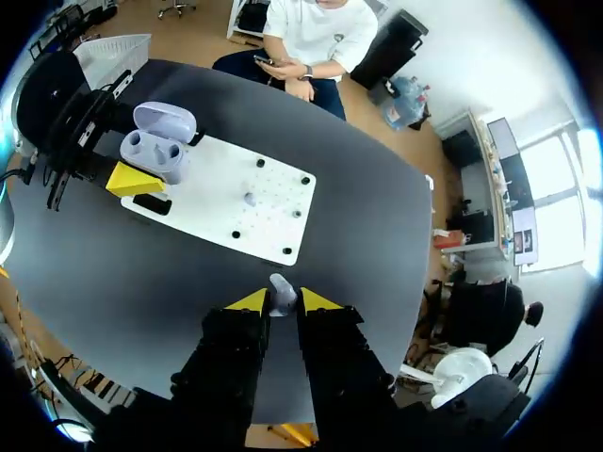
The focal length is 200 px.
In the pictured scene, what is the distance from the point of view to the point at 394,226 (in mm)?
401

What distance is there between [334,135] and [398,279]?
344mm

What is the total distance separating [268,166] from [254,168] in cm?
2.4

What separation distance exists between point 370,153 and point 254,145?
26.4 centimetres

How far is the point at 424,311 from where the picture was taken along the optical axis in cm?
138.7

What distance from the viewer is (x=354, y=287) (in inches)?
13.42

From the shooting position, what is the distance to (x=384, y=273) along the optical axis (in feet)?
1.217

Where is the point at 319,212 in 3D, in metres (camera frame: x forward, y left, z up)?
(0.342, -0.051, 0.013)

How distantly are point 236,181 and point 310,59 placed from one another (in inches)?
29.79

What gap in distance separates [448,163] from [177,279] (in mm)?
3102

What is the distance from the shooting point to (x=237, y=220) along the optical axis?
0.287 m

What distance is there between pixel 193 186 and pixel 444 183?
8.651 feet

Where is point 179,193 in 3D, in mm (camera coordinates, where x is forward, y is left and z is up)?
(263, 165, 39)

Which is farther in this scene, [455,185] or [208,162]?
[455,185]

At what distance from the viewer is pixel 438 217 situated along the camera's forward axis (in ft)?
5.604

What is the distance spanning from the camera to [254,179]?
307 mm

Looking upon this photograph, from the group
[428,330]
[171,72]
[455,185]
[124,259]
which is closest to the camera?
[124,259]

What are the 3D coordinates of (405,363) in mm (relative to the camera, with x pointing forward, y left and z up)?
(1259, -1070, -1335)

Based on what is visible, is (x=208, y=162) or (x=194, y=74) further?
(x=194, y=74)

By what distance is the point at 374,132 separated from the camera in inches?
61.50

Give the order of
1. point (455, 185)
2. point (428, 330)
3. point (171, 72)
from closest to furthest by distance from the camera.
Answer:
point (171, 72) → point (428, 330) → point (455, 185)

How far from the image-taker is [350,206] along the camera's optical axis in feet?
1.204

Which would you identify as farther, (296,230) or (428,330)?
(428,330)
